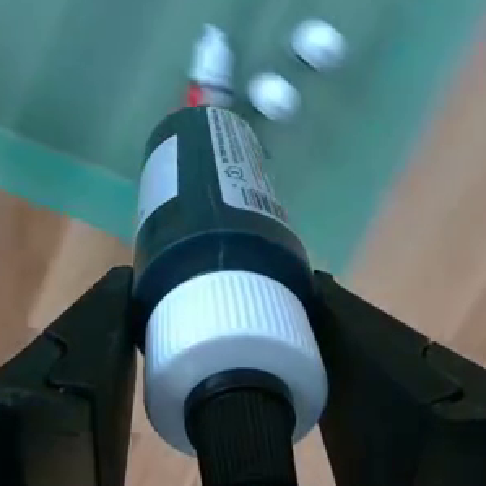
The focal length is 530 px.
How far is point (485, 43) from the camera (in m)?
0.257
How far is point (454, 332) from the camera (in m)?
0.302
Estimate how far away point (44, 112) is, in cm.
26.3
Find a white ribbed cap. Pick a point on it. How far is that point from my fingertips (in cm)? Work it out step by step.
Where the fingertips would meet: pixel (236, 302), depth ≈ 11.0 cm
White ribbed cap: pixel (228, 324), depth ≈ 7.0 cm
Forward = object depth − fingertip depth = 7.0 − 11.0 = -4.0 cm
Right of the fingertips ≈ -0.5 cm
Down from the fingertips ≈ -0.4 cm
Total distance = √(forward² + right² + down²) = √((-4.0)² + (-0.5)² + (-0.4)²) = 4.1 cm
